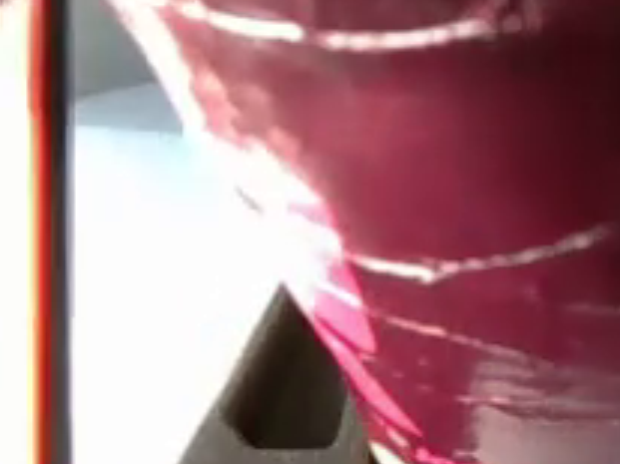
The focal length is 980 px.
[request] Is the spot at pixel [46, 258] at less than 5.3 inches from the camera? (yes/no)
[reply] No
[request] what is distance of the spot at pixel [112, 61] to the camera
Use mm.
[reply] 297
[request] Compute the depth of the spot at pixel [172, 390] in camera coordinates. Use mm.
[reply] 237
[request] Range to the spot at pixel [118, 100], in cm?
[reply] 28.7
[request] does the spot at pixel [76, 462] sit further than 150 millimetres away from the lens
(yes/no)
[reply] Yes
